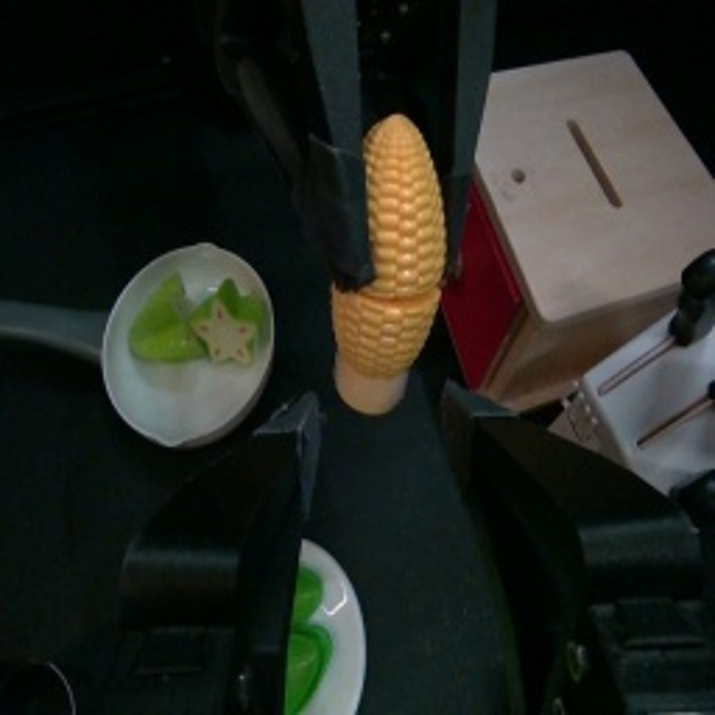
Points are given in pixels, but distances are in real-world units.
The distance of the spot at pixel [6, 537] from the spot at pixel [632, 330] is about 392 millimeters.
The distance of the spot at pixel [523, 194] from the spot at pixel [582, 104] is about 85 millimeters.
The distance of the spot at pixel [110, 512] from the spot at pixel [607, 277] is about 313 millimeters.
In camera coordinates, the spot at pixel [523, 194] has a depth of 259 millimeters.
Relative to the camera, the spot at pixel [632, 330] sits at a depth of 267 millimeters.
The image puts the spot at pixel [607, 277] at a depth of 240 millimeters.
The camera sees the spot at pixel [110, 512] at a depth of 273 millimeters.
